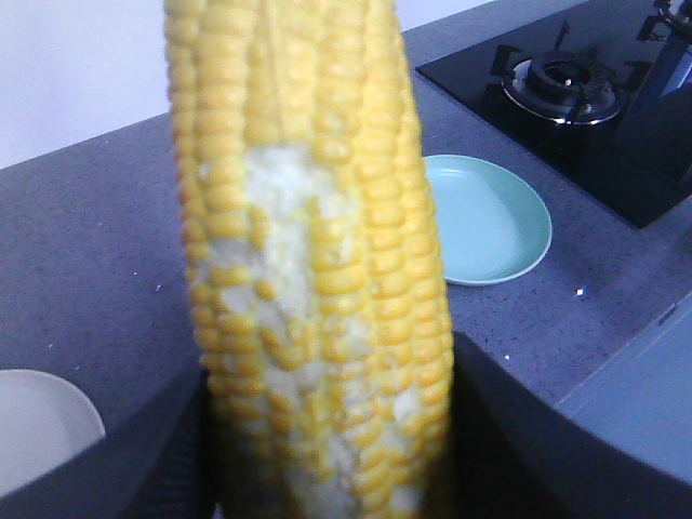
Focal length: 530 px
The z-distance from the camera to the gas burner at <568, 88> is 779 millimetres.
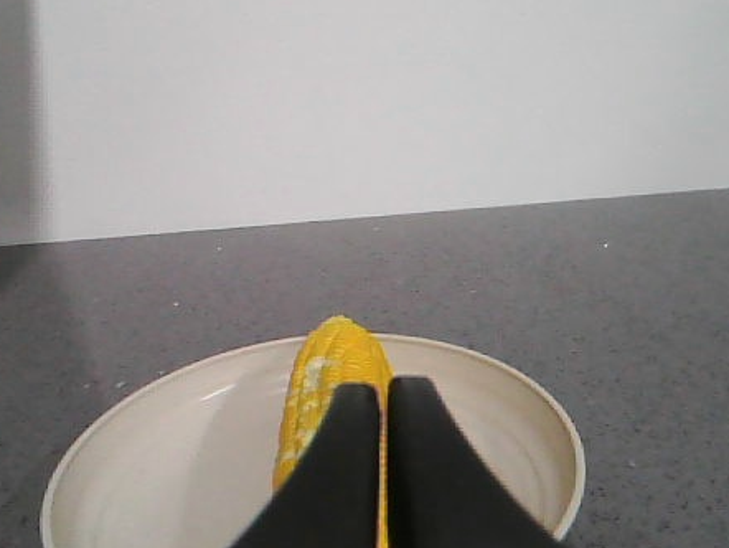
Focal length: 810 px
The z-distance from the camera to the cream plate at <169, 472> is 322 millimetres.
